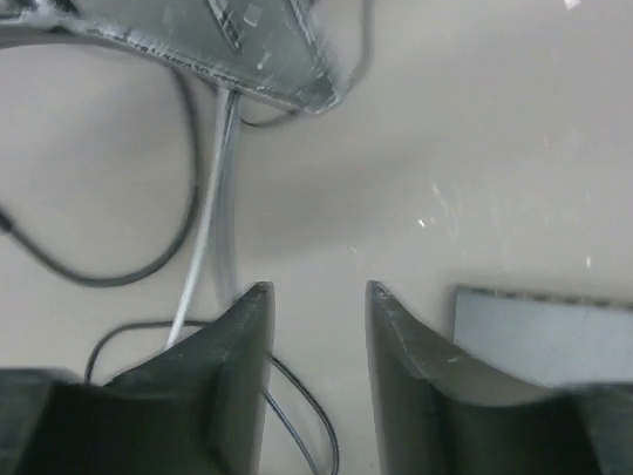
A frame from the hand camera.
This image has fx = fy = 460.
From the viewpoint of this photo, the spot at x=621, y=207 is 0.24 meters away.
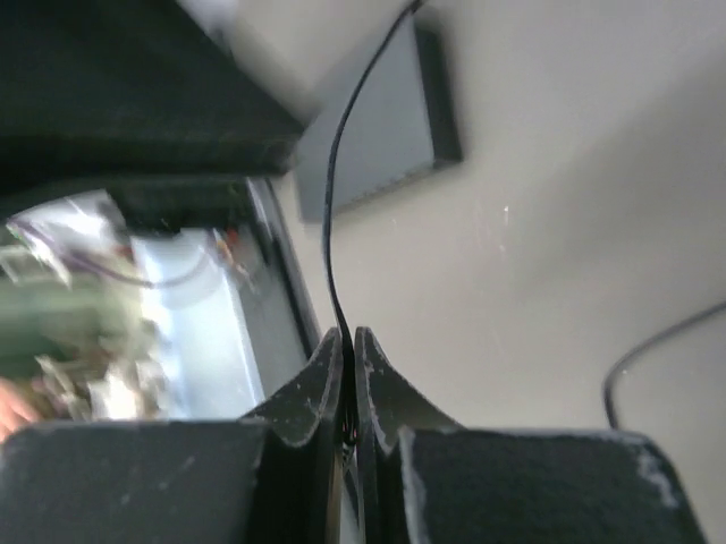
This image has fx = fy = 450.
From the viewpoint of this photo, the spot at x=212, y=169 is 0.14 meters away.
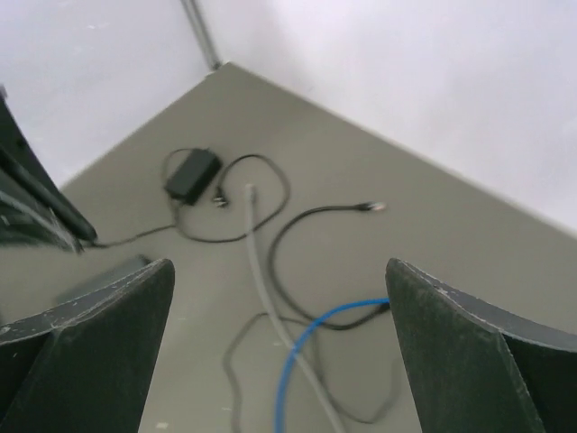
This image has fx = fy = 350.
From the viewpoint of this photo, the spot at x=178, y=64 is 0.88 meters away.
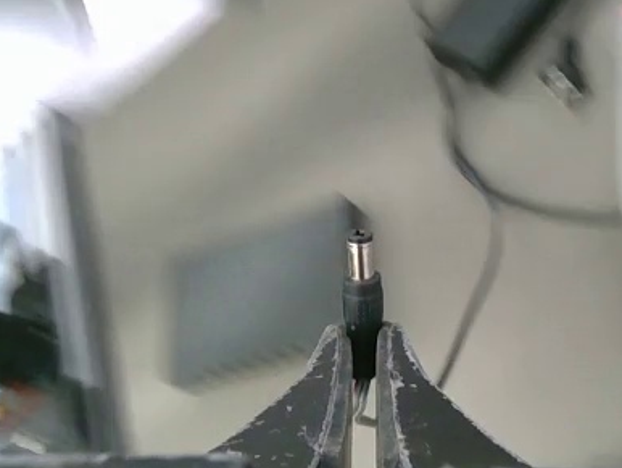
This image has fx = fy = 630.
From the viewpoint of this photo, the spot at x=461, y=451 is 0.08 meters away.
